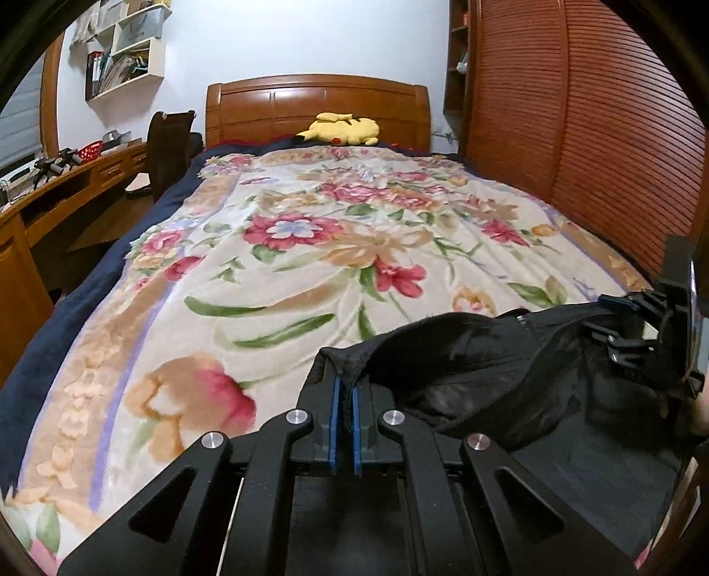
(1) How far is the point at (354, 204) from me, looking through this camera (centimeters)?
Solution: 69.1 cm
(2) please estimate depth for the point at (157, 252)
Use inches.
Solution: 18.6 in
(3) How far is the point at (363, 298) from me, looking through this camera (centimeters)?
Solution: 38.3 cm
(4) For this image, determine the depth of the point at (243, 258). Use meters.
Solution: 0.446 m
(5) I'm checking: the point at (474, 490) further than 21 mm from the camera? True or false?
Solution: true
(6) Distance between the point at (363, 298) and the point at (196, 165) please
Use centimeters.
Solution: 121.1 cm
